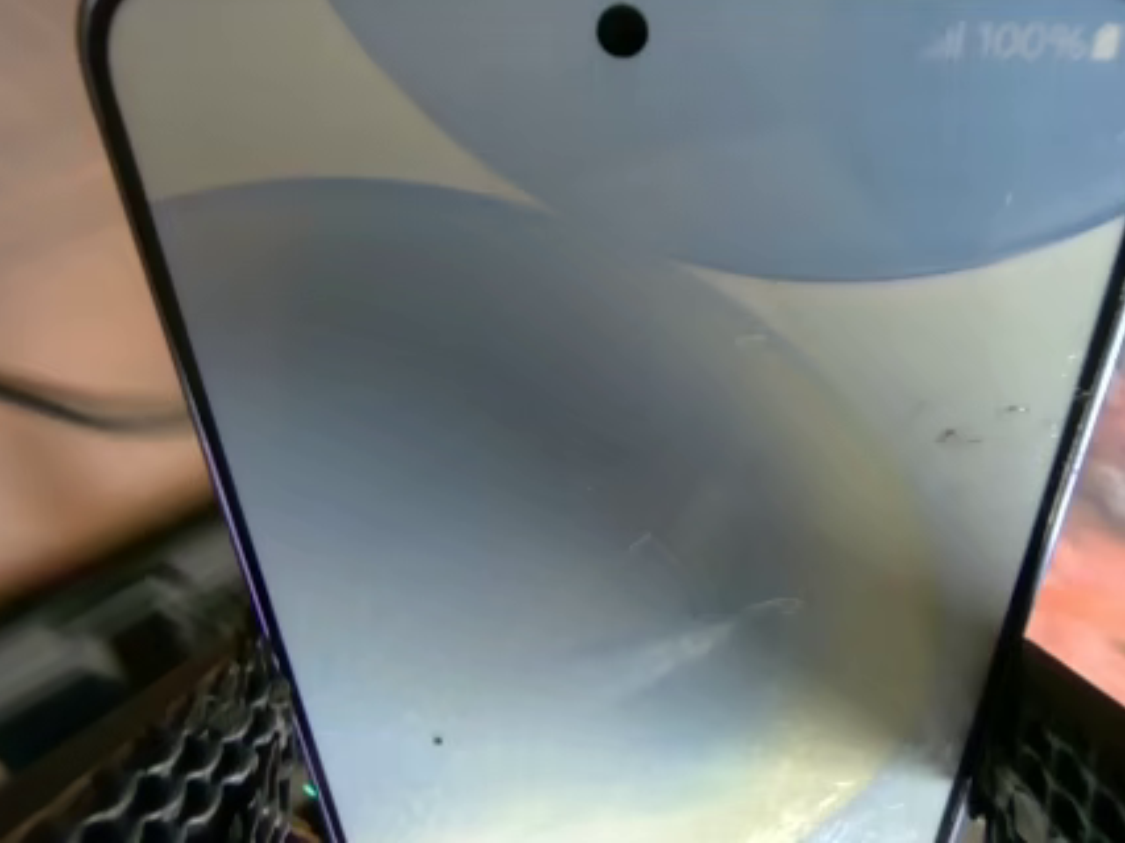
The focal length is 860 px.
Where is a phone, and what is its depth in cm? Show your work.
Position in the image: (646, 227)
Opposite edges: (185, 385), (1099, 393)
Size in the image = √((1099 − 185)² + (393 − 385)²) = 914 px
Actual size ≈ 7.8 cm
Depth = focal length × actual size / size in the image = 860 × 7.8 / 914 = 7.3 cm
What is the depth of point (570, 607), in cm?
8.6
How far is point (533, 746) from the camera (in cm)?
9.5
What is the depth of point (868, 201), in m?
0.066
